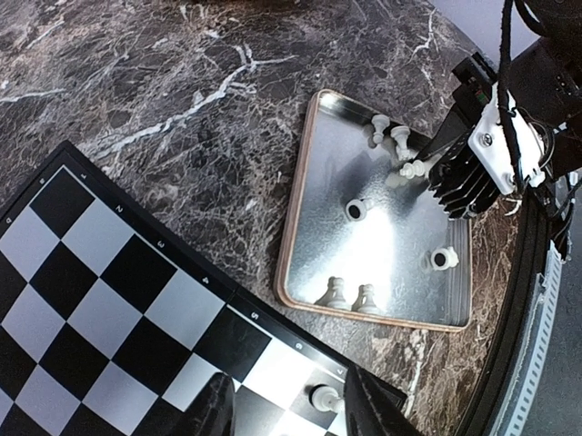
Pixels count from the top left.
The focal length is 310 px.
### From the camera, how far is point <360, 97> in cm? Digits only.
26.4

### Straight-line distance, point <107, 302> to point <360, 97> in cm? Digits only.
25.5

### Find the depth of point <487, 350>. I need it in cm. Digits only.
23.6

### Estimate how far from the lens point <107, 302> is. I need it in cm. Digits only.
14.3

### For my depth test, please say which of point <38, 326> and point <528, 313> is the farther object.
point <528, 313>

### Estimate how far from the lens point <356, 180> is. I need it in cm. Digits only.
23.3

